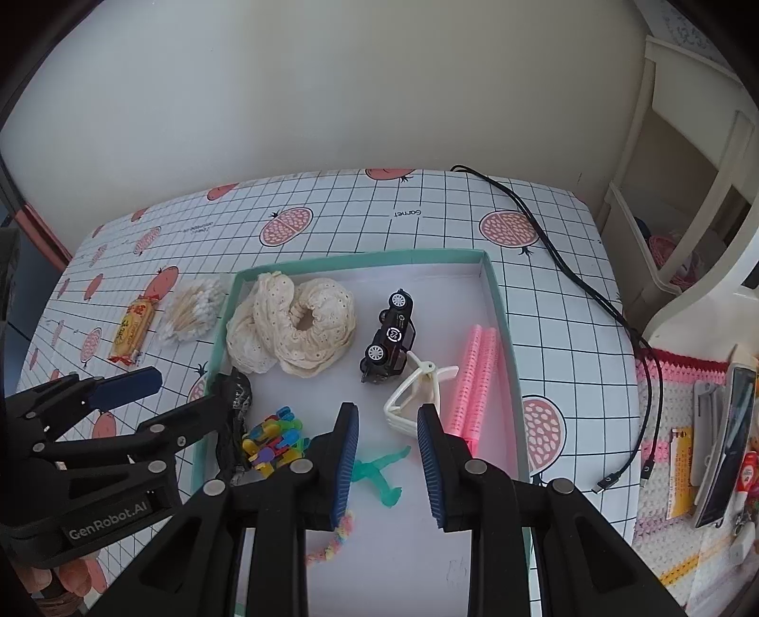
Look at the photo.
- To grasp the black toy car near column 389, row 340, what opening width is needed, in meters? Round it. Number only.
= 0.03
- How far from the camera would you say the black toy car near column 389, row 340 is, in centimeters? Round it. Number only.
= 19
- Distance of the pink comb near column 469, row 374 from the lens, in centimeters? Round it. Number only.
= 18
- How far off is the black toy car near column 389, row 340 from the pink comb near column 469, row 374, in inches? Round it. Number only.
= 2
